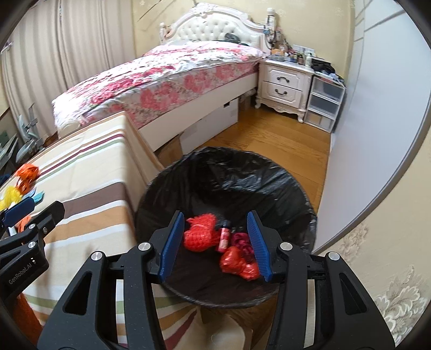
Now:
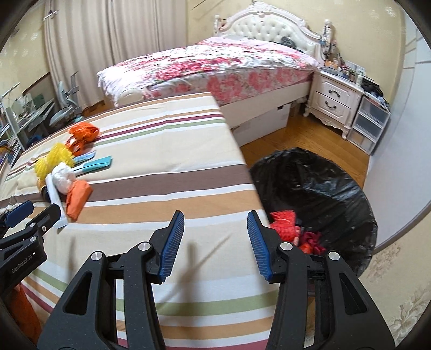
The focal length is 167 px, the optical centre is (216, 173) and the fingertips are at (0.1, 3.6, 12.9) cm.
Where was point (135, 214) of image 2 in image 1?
[52, 236]
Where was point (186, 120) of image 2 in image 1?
[93, 147]
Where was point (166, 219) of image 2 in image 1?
[65, 238]
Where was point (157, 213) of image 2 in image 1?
[63, 234]
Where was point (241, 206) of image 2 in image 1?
[108, 222]
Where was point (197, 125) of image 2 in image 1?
[99, 150]
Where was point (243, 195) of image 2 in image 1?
[112, 211]
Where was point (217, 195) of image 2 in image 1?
[95, 214]
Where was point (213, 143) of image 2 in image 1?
[104, 165]
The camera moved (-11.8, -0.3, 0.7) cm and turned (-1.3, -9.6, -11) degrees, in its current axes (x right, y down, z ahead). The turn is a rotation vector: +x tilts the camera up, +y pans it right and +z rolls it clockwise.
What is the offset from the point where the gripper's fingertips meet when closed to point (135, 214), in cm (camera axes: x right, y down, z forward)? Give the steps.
Same point in image 1: (52, 236)
Lens distortion: too large to triangulate
Estimated depth ≈ 15.1 cm
Right of the camera ≈ -8.2 cm
Down from the camera ≈ 4.1 cm
Offset = (right, down, depth) - fingertips = (-8.2, 4.1, 15.1) - (0.1, 3.6, 12.9) = (-8.3, 0.5, 2.2) cm
Would closing now pinch that exact spot? no
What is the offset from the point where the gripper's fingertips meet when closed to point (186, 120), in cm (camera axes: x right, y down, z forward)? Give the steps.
Same point in image 1: (93, 147)
Lens distortion: too large to triangulate
Estimated depth ≈ 26.5 cm
Right of the camera ≈ -4.9 cm
Down from the camera ≈ -8.8 cm
Offset = (right, down, depth) - fingertips = (-4.9, -8.8, 26.5) - (0.1, 3.6, 12.9) = (-5.0, -12.4, 13.6) cm
Would closing now pinch that exact spot? no
